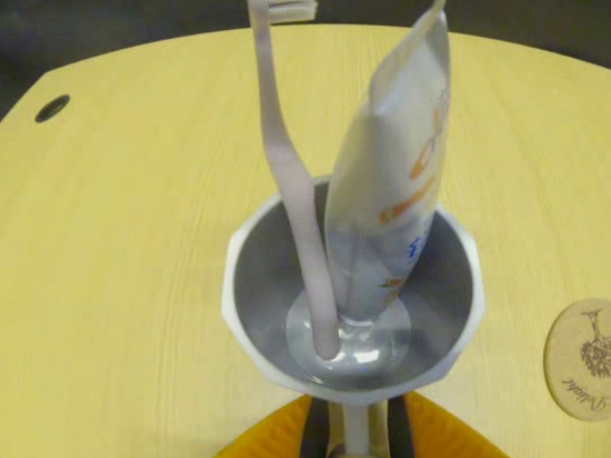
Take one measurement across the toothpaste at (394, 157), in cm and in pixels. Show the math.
Actual size: about 2.2 cm
Edges: (341, 148), (442, 165)
Size in the image = sqrt((442 - 341)^2 + (165 - 148)^2) = 102 px
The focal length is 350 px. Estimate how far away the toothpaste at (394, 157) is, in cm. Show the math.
Depth = focal length * actual size / size in the image = 350 * 2.2 / 102 = 7.5 cm
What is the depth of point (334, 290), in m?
0.132
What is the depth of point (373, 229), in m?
0.088
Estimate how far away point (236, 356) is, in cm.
19.0
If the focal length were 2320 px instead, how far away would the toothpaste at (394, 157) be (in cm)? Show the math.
Depth = focal length * actual size / size in the image = 2320 * 2.2 / 102 = 50.0 cm
